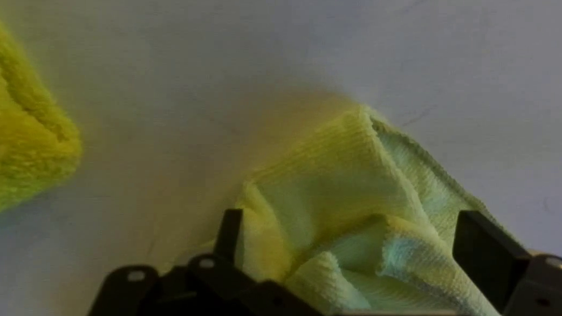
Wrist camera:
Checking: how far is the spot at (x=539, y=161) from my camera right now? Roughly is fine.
20 cm

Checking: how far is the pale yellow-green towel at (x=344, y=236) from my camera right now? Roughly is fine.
18 cm

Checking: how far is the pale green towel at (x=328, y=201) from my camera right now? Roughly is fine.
19 cm

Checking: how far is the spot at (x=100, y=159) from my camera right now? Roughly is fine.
19 cm

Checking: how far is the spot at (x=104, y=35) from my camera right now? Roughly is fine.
17 cm

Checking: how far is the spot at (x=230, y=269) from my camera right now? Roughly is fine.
11 cm

